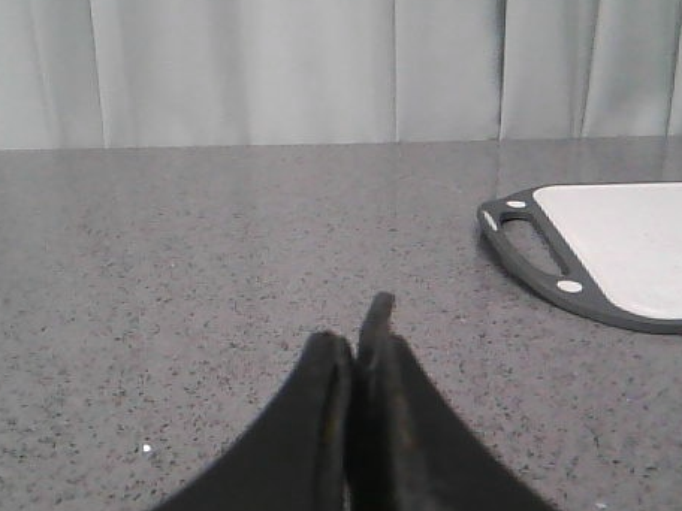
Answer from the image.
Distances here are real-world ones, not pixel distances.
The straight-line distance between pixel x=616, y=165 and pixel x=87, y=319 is 0.504 m.
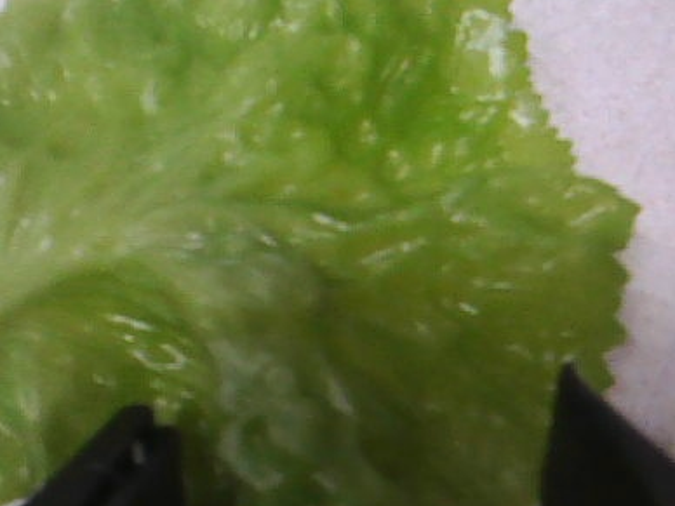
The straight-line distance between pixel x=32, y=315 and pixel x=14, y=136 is 0.031 m.
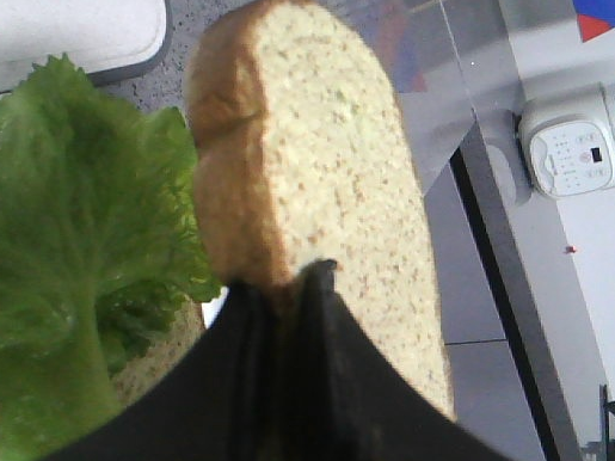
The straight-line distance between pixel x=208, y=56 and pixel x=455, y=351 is 1.104 m.
